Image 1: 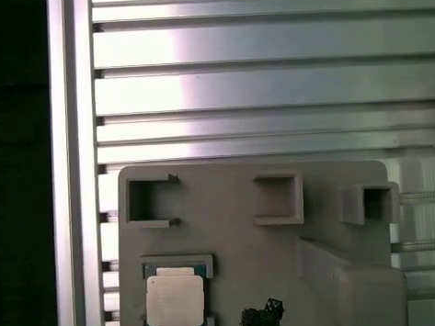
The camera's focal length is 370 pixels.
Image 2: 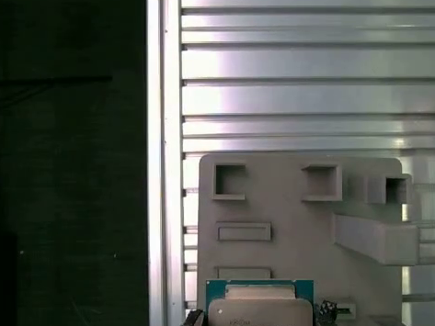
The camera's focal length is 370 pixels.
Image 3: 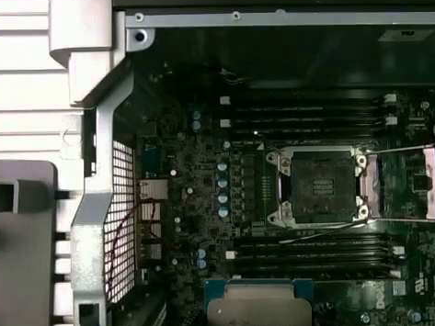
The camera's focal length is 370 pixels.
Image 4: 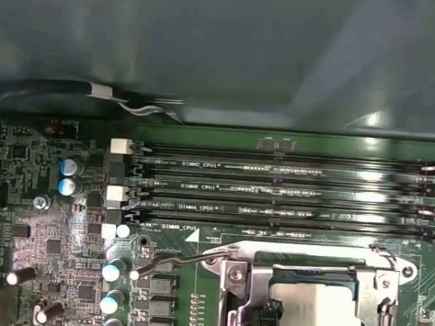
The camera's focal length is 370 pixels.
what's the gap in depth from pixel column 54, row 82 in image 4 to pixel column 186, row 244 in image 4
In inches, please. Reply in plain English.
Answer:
Subtracting the depth of pixel column 54, row 82 in image 4 from that of pixel column 186, row 244 in image 4 gives 2.1 in.
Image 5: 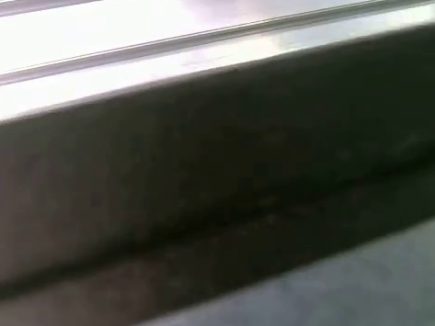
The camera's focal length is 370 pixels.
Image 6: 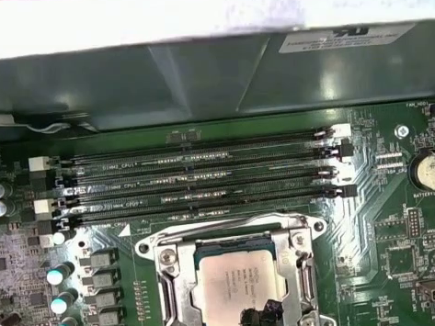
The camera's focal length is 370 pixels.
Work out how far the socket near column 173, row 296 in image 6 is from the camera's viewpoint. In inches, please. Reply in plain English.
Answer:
The socket near column 173, row 296 in image 6 sits 7.5 in from the camera.
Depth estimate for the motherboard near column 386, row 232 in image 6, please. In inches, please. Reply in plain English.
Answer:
The camera sees the motherboard near column 386, row 232 in image 6 at a depth of 7.8 in.
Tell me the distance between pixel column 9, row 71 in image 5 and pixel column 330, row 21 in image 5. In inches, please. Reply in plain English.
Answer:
The direct distance between pixel column 9, row 71 in image 5 and pixel column 330, row 21 in image 5 works out to 6.9 in.
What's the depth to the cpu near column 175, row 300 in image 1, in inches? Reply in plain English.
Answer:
The cpu near column 175, row 300 in image 1 appears at a camera distance of 10.7 in.
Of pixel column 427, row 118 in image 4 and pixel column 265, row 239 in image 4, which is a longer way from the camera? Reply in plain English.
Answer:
Of pixel column 427, row 118 in image 4 and pixel column 265, row 239 in image 4, the one farther from the camera is pixel column 265, row 239 in image 4.
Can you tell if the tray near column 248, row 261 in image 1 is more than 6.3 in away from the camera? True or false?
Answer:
true
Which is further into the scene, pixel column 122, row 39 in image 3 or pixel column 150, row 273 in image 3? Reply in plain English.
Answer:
Measured from the camera, the farther of pixel column 122, row 39 in image 3 and pixel column 150, row 273 in image 3 is pixel column 150, row 273 in image 3.
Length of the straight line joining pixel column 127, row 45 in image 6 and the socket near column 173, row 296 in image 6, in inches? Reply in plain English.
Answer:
The straight-line distance between pixel column 127, row 45 in image 6 and the socket near column 173, row 296 in image 6 is 6.6 in.
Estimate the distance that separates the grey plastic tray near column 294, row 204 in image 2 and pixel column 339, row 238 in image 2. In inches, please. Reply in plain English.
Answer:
The grey plastic tray near column 294, row 204 in image 2 and pixel column 339, row 238 in image 2 are 2.3 in apart.
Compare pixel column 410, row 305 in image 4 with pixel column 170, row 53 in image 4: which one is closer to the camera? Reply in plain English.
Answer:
In the depth comparison of pixel column 410, row 305 in image 4 and pixel column 170, row 53 in image 4, the closer one is pixel column 170, row 53 in image 4.
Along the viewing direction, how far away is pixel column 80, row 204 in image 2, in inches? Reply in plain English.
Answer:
The z-distance from the camera to pixel column 80, row 204 in image 2 is 48.8 in.
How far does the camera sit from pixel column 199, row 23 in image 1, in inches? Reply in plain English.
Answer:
From where the picture was taken, pixel column 199, row 23 in image 1 is about 12.4 in away.
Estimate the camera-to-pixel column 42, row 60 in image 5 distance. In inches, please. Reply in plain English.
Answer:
Along the camera's viewing axis, pixel column 42, row 60 in image 5 is 7.5 in out.
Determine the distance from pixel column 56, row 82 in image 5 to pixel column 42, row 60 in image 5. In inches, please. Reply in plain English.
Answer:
The direct distance between pixel column 56, row 82 in image 5 and pixel column 42, row 60 in image 5 works out to 0.5 in.
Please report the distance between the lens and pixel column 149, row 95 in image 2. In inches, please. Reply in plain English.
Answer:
The depth of pixel column 149, row 95 in image 2 is 15.9 in.
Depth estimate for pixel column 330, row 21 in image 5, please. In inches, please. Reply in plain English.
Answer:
The depth of pixel column 330, row 21 in image 5 is 8.4 in.
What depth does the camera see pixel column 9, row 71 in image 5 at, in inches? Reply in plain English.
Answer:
The camera sees pixel column 9, row 71 in image 5 at a depth of 7.4 in.
